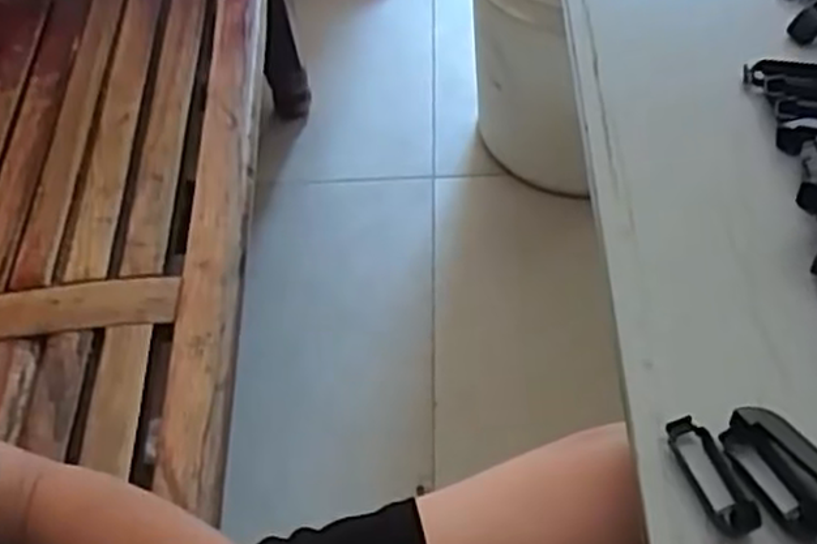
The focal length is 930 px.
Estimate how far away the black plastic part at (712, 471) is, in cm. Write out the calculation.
Edge pixels: (676, 419), (746, 537)
Physical size ≈ 5.6 cm
Size in pixels = sqrt((746 - 676)^2 + (537 - 419)^2) = 137 px
Distance = focal length * physical size / size in pixels = 930 * 5.6 / 137 = 38.0 cm
